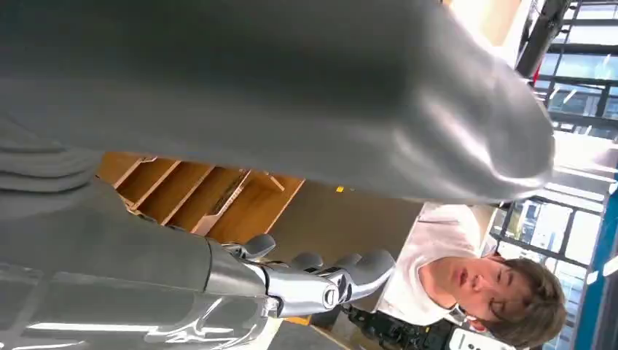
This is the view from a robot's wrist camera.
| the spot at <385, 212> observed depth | 42.5 cm |
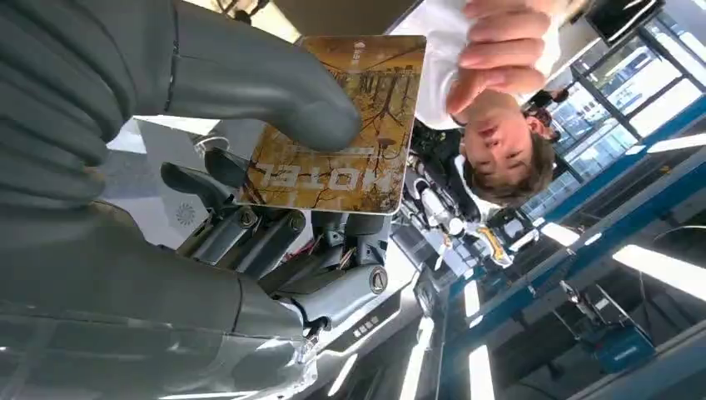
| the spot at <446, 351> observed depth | 376.7 cm |
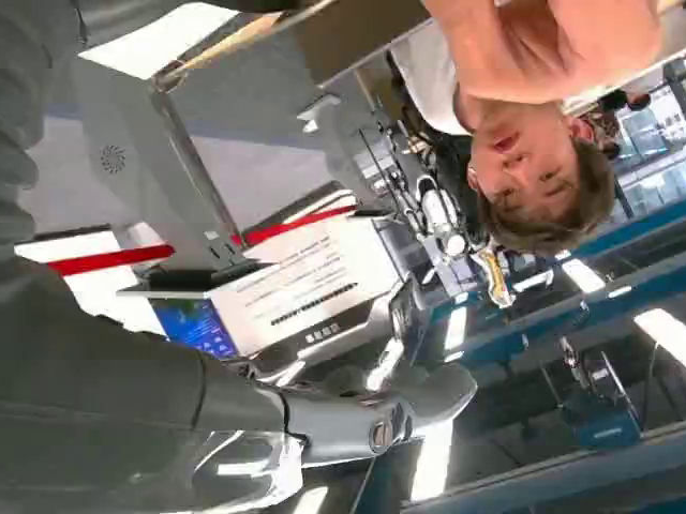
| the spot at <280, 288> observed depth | 650.1 cm |
